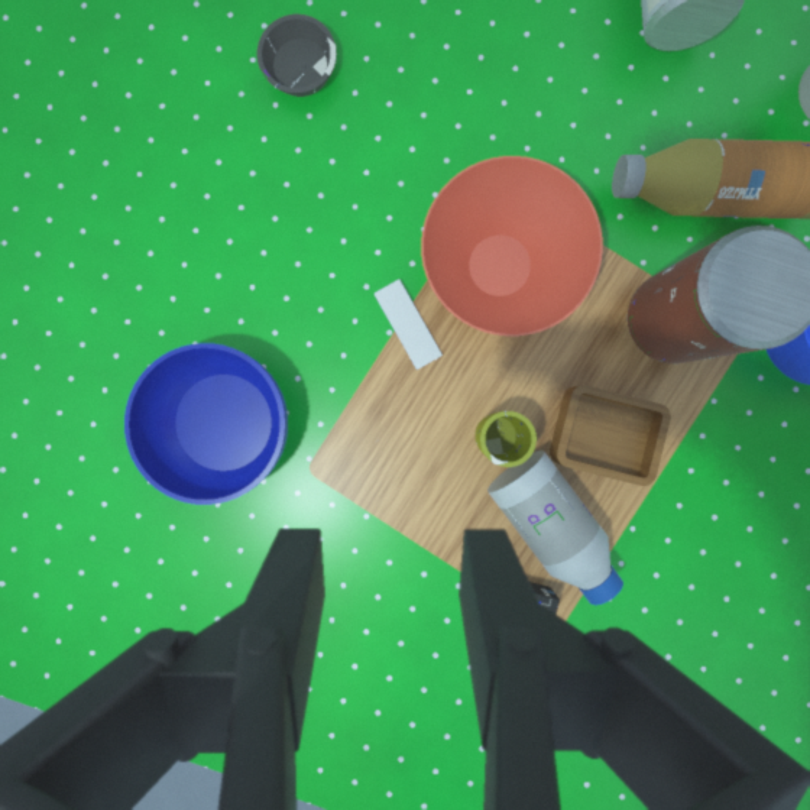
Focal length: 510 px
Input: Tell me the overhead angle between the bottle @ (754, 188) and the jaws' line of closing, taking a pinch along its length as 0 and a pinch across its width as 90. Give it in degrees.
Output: 1
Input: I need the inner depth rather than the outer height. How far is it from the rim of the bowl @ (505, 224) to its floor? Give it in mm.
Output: 50
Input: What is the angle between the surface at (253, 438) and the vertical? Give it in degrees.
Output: 90
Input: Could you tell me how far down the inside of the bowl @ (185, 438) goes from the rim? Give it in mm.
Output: 38
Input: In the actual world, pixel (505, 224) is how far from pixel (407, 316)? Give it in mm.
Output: 106
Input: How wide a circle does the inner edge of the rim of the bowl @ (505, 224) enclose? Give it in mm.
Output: 125
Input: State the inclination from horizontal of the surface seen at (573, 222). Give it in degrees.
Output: 55
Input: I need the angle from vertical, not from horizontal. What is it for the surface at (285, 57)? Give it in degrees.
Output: 89
